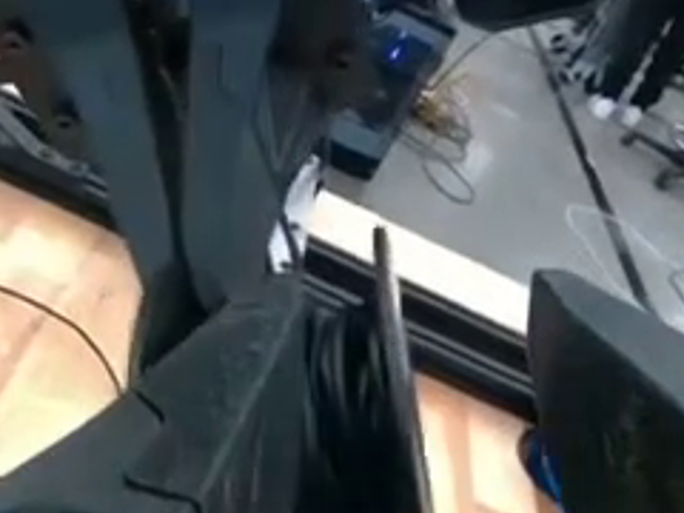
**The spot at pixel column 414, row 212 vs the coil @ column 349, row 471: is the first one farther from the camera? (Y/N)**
Y

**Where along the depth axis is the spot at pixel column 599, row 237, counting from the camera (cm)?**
About 329.2 centimetres.

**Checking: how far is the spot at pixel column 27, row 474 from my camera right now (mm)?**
63 millimetres, roughly.

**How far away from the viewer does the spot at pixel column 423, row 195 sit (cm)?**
288.0 centimetres, roughly.

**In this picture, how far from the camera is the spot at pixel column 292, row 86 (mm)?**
188 millimetres or so.

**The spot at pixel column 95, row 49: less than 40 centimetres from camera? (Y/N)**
Y

